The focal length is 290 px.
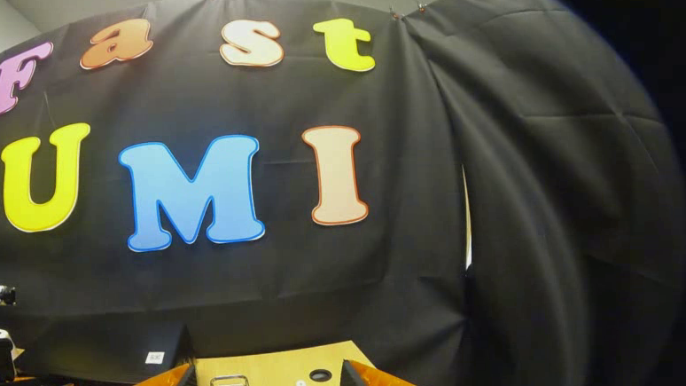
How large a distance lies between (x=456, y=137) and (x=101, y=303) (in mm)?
1134

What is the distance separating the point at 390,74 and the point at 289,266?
2.425ft

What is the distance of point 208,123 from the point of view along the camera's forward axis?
2.057 ft

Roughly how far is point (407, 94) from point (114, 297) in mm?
1064

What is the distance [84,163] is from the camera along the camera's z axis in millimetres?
478

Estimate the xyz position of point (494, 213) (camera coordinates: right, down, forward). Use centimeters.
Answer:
(41.0, 3.5, 68.2)

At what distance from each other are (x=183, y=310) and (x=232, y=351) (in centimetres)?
19.1

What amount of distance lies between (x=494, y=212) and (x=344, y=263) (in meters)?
0.446

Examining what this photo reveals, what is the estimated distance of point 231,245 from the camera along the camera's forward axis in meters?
0.631

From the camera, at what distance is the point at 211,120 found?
63.0cm

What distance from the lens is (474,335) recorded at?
2.308 ft

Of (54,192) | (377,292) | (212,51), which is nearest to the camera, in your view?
(54,192)

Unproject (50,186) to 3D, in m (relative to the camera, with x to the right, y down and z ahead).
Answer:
(-0.706, -0.074, 0.427)

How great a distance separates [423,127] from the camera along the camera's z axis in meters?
0.831

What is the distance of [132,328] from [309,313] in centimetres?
46.1

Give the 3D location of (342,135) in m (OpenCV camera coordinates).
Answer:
(0.005, -0.180, 0.770)

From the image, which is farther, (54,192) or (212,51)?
(212,51)

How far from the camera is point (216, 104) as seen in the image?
63.8 centimetres

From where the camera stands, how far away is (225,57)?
2.143ft

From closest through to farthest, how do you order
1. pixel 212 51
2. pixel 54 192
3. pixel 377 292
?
pixel 54 192 → pixel 212 51 → pixel 377 292

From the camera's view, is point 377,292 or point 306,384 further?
point 377,292

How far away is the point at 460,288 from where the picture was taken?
30.48 inches
